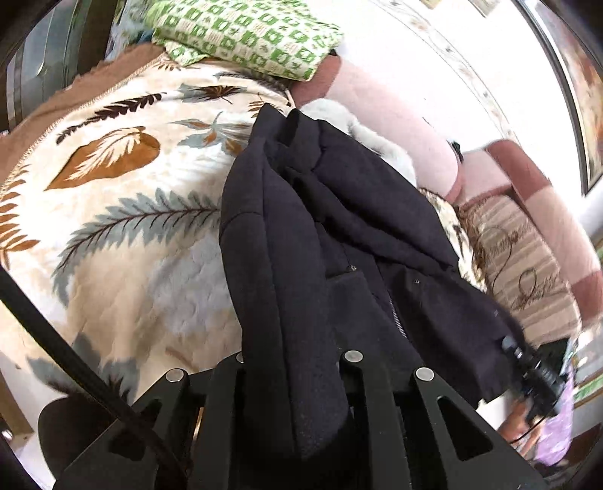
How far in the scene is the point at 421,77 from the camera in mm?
680

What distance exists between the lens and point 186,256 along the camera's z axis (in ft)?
0.687

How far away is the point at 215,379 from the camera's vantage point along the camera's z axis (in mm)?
68

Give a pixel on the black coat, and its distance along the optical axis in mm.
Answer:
(339, 234), 290 mm

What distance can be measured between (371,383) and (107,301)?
209 mm

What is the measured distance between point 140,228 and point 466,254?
95.9 cm

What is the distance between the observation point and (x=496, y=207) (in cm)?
74.4

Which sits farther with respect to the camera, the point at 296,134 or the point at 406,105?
the point at 406,105

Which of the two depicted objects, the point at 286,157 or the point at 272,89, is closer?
the point at 286,157

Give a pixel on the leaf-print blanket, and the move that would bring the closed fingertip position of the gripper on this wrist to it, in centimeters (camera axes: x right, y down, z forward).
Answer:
[124,210], offset (-18.3, -7.7, 5.8)

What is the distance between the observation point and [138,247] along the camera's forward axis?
18.4 centimetres

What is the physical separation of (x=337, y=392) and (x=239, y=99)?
1.843 ft

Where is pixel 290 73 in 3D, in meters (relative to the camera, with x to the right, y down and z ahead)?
(-0.027, -0.462, 0.471)

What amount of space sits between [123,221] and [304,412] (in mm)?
233

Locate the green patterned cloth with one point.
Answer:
(245, 34)

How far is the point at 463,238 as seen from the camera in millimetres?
783

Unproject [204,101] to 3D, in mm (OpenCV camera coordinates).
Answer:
(-193, -303, 369)

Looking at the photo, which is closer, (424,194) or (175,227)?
(175,227)

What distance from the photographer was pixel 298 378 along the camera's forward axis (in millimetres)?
73

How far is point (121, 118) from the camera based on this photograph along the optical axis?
244mm
